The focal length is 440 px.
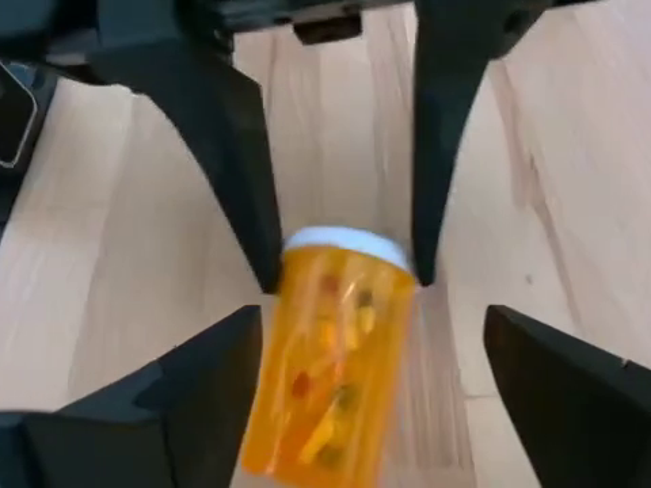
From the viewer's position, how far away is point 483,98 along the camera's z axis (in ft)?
0.69

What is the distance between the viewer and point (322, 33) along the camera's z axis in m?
0.13

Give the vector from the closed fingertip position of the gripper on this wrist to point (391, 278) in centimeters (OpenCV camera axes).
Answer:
(0.7, -0.9, 1.6)

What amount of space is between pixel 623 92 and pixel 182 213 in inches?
8.43

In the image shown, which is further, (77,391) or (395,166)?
(395,166)

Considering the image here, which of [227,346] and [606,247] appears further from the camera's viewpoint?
[606,247]

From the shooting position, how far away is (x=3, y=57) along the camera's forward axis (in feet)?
0.38

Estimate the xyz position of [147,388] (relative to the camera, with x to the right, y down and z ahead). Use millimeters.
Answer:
(-26, 21, 65)

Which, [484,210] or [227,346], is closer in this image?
[227,346]

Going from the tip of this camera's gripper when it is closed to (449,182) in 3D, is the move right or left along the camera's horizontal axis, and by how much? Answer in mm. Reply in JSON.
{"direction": "right", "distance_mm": 22}

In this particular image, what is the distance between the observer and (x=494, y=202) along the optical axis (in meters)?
0.18

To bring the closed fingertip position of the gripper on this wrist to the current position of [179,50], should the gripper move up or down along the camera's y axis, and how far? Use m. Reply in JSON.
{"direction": "up", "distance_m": 0.066}

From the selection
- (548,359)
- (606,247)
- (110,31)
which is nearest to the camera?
(548,359)

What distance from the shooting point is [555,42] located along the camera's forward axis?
0.746 feet

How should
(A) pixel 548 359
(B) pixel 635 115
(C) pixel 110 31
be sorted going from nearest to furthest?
(A) pixel 548 359 → (C) pixel 110 31 → (B) pixel 635 115

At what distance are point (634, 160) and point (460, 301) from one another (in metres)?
0.11

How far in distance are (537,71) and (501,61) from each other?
18 mm

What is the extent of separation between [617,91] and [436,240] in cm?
15.7

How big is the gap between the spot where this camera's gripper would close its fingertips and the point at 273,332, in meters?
0.03

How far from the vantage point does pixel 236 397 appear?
0.09 m

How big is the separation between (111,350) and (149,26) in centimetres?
11.3

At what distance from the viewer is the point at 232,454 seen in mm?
85

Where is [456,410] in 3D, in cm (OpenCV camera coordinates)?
(4.4, 5.6, 14.6)

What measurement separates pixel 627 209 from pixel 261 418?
167mm

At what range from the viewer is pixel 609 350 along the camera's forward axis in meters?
0.15

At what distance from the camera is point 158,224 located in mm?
186

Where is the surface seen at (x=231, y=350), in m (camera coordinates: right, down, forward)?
(-0.018, 0.020, 0.082)
